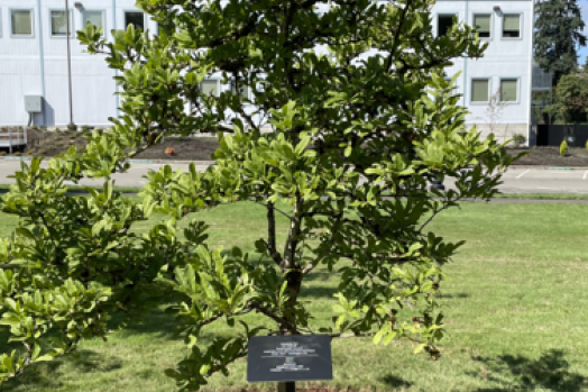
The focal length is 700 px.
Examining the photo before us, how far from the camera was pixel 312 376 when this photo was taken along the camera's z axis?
137 inches

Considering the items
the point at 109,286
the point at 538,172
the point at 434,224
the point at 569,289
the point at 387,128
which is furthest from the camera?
the point at 538,172

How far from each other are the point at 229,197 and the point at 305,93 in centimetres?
72

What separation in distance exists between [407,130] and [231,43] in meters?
1.06

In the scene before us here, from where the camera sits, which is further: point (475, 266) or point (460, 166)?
point (475, 266)

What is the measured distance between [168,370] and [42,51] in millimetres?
37959

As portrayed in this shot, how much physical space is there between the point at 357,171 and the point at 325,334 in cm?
92

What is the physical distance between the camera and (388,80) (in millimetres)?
3570

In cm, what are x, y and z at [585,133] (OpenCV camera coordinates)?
(1680, -362, 4070)

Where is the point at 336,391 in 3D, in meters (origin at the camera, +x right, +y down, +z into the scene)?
(0.34, 1.60, 5.68)

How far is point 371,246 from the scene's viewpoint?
11.2ft

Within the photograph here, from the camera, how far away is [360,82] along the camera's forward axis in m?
3.52

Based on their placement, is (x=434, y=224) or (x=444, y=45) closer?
(x=444, y=45)

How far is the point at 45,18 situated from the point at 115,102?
5869mm

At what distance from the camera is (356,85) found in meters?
3.52

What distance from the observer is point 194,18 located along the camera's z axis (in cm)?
375

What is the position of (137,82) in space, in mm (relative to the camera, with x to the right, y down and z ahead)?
(-739, -535, 3297)

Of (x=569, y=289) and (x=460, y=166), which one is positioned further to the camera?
(x=569, y=289)

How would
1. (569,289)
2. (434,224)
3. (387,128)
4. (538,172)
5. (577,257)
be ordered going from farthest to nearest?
(538,172), (434,224), (577,257), (569,289), (387,128)

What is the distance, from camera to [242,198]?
10.6 ft

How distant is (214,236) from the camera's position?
13048 millimetres

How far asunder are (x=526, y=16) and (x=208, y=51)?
37.3 m

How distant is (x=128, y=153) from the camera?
364 centimetres
